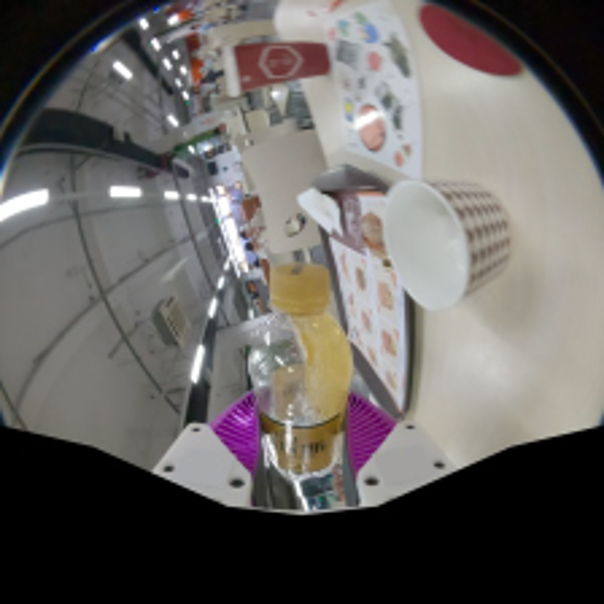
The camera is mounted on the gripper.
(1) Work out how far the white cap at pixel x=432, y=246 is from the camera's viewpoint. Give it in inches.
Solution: 4.9 in
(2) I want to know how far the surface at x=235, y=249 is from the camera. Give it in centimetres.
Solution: 768.8 cm
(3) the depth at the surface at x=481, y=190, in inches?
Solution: 3.9 in
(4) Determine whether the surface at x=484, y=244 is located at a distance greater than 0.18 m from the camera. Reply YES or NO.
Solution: NO
